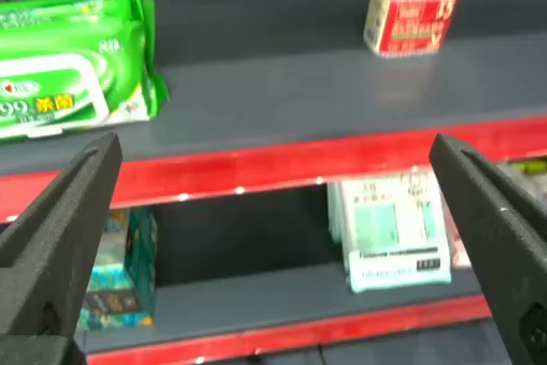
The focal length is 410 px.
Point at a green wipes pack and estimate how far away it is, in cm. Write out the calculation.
Pixel: (31, 68)
Opposite edges: (2, 3), (16, 138)
Span in pixels = √((16 − 2)² + (138 − 3)²) = 136 px
True span ≈ 11.4 cm
Depth = focal length × true span / span in pixels = 410 × 11.4 / 136 = 34.4 cm
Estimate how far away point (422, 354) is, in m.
1.016
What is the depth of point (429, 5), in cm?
41.5
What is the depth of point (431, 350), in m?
1.019
